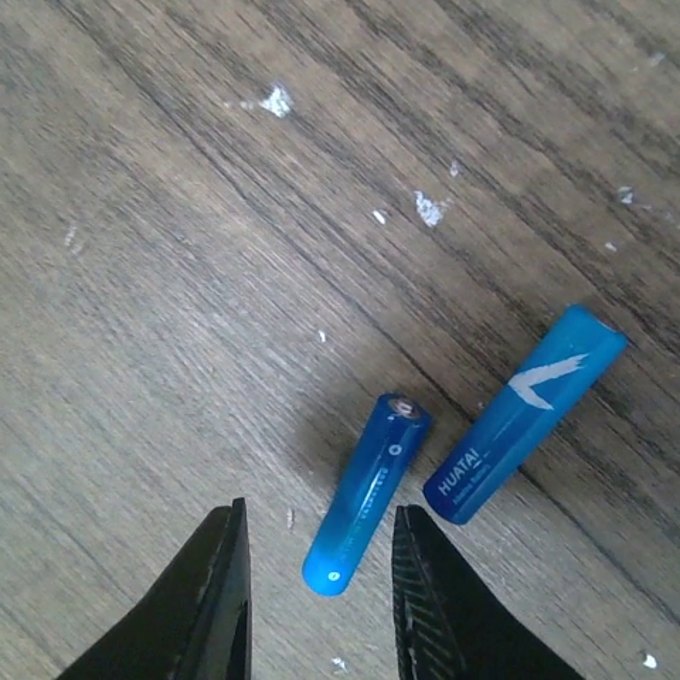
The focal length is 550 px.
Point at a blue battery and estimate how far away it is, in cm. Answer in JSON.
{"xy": [581, 346], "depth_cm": 8.4}
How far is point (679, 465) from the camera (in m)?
0.09
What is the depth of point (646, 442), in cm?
9.4
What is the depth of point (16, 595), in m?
0.15
